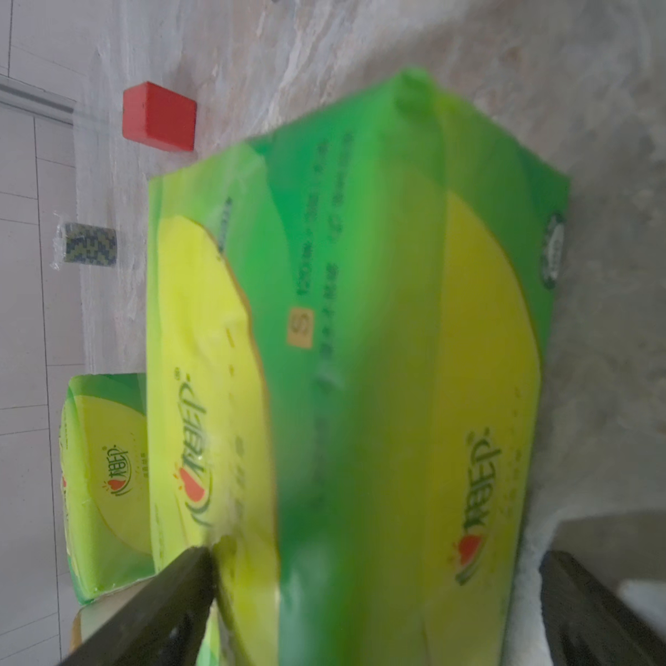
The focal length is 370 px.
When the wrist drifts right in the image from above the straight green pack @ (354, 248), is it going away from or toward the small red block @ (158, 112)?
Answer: away from
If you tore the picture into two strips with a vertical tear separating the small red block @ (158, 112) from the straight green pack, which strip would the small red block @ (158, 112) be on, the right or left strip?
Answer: left
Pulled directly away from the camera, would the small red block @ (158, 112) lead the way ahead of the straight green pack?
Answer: yes
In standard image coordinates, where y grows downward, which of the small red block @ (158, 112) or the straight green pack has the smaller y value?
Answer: the small red block
